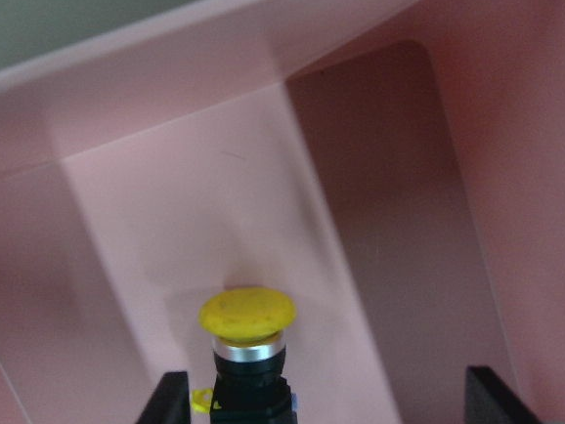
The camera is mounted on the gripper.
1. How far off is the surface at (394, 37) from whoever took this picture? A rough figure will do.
18 cm
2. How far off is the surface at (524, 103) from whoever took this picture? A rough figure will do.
14 cm
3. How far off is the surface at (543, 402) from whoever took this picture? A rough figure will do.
20 cm
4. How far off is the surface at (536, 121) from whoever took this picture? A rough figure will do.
14 cm
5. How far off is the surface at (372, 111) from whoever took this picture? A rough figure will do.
19 cm
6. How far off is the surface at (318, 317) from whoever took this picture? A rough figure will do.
20 cm
